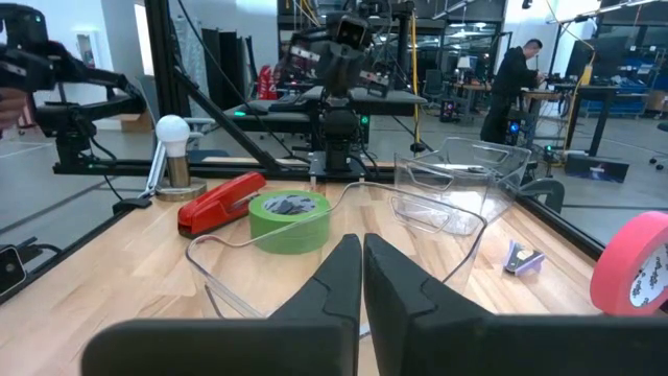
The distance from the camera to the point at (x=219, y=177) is 76.5 centimeters.
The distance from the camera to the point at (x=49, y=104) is 71.0 centimeters.
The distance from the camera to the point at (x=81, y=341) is 31.2 centimeters.
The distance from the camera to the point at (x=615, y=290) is 32.6 centimeters.
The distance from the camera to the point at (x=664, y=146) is 477.5 centimeters.
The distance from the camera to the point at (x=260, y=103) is 142.4 centimeters.
